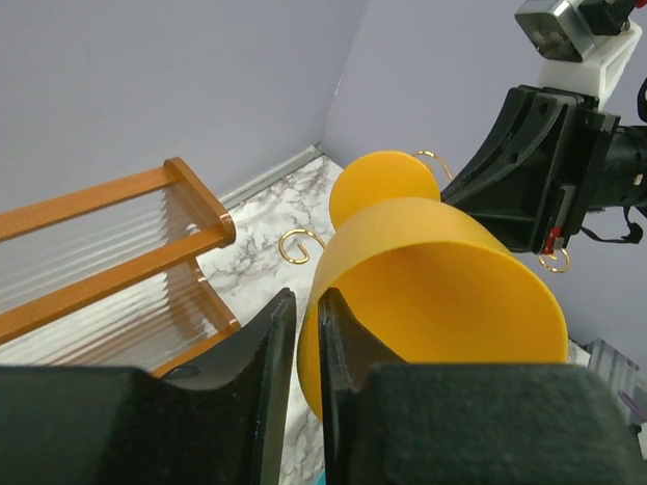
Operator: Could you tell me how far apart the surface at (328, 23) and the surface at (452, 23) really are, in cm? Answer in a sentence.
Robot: Going straight from the surface at (328, 23) to the surface at (452, 23) covers 21.4 cm.
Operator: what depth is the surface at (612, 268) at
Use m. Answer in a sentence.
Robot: Measured from the camera, the surface at (612, 268) is 0.736 m away.
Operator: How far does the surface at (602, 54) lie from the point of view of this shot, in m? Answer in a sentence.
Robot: Looking through the camera, the surface at (602, 54) is about 0.236 m away.
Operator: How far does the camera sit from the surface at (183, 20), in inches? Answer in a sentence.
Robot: Along the camera's viewing axis, the surface at (183, 20) is 19.0 in out.
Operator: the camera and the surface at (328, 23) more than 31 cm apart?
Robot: Yes.
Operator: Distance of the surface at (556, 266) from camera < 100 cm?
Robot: Yes.
